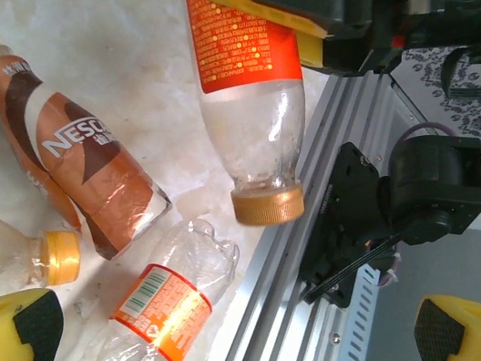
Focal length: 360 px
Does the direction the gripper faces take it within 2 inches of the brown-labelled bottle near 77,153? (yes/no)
No.
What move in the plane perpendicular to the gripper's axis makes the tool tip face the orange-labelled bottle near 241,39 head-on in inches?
0.1 inches right, 2.2 inches up.
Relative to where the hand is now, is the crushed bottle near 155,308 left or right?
Left.
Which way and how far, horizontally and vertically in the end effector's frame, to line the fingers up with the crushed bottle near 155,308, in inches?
1.9 inches left, 3.4 inches down.
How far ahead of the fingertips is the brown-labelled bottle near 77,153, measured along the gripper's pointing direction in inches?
4.6 inches.
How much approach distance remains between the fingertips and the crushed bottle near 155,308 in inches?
3.3 inches.
